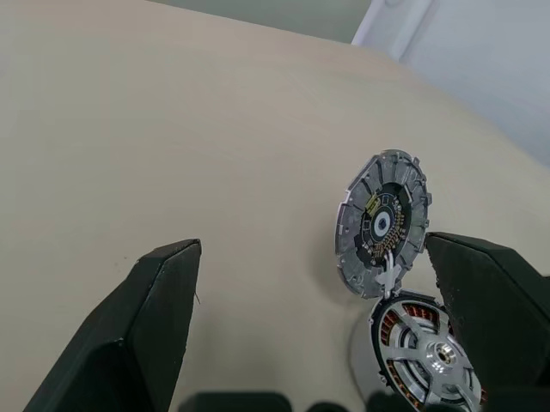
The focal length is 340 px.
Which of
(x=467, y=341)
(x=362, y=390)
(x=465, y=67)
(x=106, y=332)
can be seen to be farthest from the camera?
(x=465, y=67)

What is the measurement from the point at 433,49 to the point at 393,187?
950 mm

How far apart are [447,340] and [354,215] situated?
0.092 meters

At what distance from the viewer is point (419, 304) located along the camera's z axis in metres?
0.211

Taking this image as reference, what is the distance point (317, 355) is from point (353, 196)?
91 mm

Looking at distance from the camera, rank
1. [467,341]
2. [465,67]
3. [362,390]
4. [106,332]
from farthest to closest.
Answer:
[465,67], [362,390], [467,341], [106,332]

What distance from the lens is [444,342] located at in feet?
0.633

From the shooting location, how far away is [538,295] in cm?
6.4

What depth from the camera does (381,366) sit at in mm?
171

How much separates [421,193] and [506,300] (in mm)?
157

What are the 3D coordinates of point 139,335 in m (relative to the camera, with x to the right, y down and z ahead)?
(-0.025, 0.024, 0.062)

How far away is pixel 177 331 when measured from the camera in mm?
80

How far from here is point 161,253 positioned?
84mm

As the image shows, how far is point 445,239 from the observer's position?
0.310 feet

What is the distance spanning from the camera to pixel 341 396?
0.582ft

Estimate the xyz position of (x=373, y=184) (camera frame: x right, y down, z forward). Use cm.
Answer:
(5.4, -1.3, 18.7)

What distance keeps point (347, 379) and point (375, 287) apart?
5.5 cm

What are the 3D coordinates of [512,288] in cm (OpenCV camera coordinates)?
(4.8, 1.6, 6.7)

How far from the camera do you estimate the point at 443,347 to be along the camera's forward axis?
19.0 cm

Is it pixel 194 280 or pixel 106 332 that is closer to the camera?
pixel 106 332

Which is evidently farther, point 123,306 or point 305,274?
point 305,274

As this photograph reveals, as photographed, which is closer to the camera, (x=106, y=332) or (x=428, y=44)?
(x=106, y=332)
